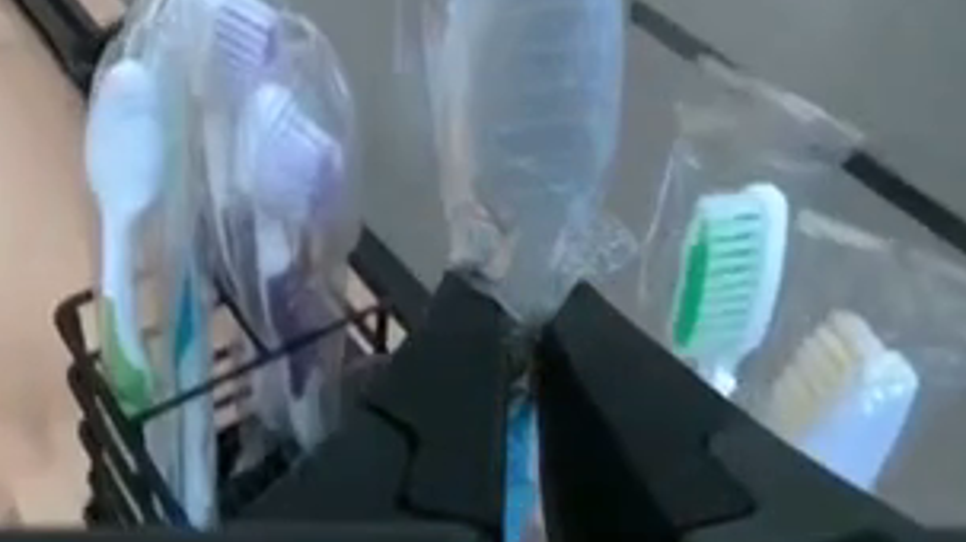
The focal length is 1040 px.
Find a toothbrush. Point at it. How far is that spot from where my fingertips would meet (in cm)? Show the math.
Where the fingertips would meet: at (517, 316), depth ~ 10.9 cm
Toothbrush: at (731, 259), depth ~ 16.4 cm
Ahead = object depth - fingertip depth = 16.4 - 10.9 = 5.5 cm
Right of the fingertips ~ 3.9 cm
Down from the fingertips ~ 0.1 cm
Straight-line distance = sqrt(ahead**2 + right**2 + down**2) = sqrt(5.5**2 + 3.9**2 + 0.1**2) = 6.7 cm
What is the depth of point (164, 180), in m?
0.181
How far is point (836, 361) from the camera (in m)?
0.146
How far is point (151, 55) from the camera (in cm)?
17.2
